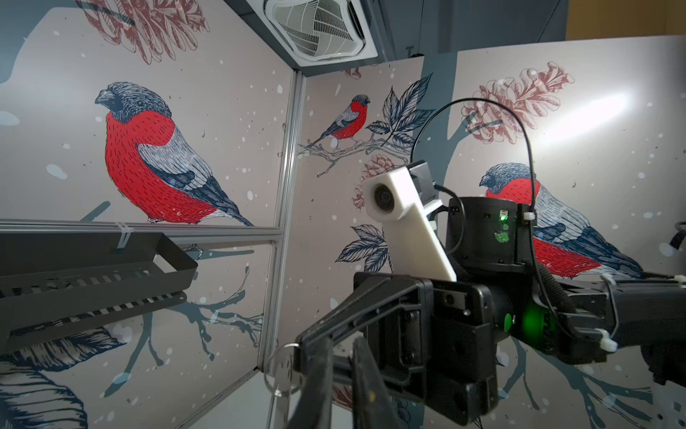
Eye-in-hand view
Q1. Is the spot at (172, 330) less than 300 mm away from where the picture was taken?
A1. No.

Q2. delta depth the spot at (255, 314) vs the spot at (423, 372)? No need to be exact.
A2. 640 mm.

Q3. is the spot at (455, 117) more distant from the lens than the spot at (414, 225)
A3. Yes.

